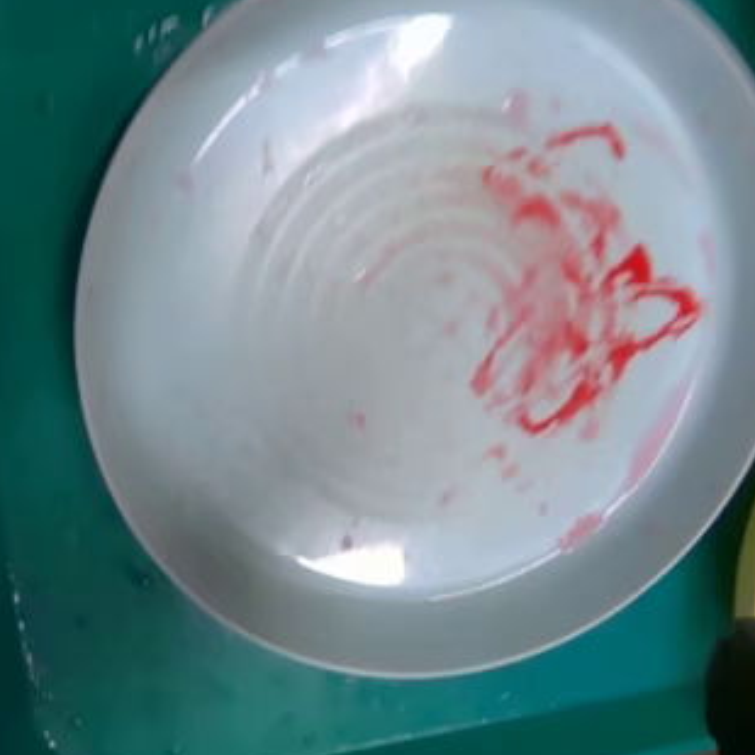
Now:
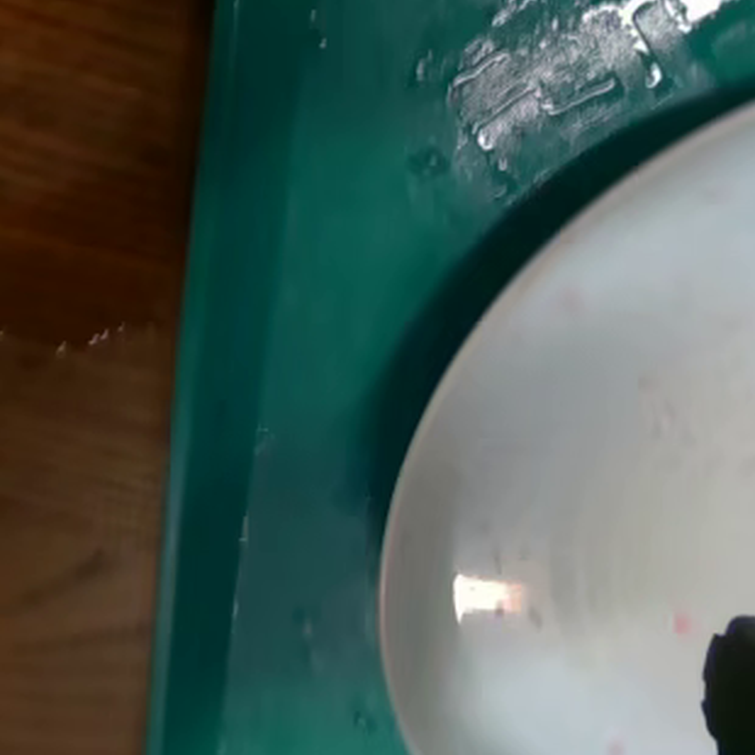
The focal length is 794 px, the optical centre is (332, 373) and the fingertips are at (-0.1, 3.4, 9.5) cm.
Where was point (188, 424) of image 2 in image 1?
out of view
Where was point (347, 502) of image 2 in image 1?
[62, 393]
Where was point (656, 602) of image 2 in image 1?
[333, 413]
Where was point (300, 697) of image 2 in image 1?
[77, 571]
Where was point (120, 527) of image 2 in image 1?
out of view
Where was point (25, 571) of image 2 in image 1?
out of view
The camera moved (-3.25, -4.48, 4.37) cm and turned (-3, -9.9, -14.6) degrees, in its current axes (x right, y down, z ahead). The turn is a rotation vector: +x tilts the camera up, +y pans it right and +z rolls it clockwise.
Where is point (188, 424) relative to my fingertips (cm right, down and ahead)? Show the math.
Match in image 1: out of view, so can't triangulate
Depth by eye ≈ 14.7 cm
Right of the camera = (x − centre x) × depth / focal length = (188 − 332) × 14.7 / 794 = -2.7 cm
Down from the camera = (y − centre y) × depth / focal length = (424 − 373) × 14.7 / 794 = 0.9 cm
Offset = (right, down, depth) − fingertips = (-2.7, 0.9, 14.7) − (-0.1, 3.4, 9.5) = (-2.6, -2.5, 5.2) cm
Would closing now pinch that exact spot? no
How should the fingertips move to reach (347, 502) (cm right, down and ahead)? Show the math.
Match in image 1: (62, 393)
Lens distortion: small
With the camera's turn undone = (62, 393) rotated by (3, 9.9, 14.6) degrees = (215, 303)
Disparity in y = 303 − 502 = -199 px
Pixels from centre = 303 − 373 = -70 px
Depth = (focal length × move down − pixels from centre × move ahead) / disparity = (794 × (-4.48) − (-70) × 4.37) / (-199) = (-3557.12 − (-305.9)) / (-199) = -3251.22 / (-199) = 16.3 cm
Right of the camera = (x − centre x) × depth / focal length = (347 − 332) × 16.3 / 794 = 0.3 cm
Down from the camera = (y − centre y) × depth / focal length = (502 − 373) × 16.3 / 794 = 2.6 cm
Offset = (right, down, depth) − fingertips = (0.3, 2.6, 16.3) − (-0.1, 3.4, 9.5) = (0.4, -0.8, 6.8) cm
Would closing now pinch that exact spot? no
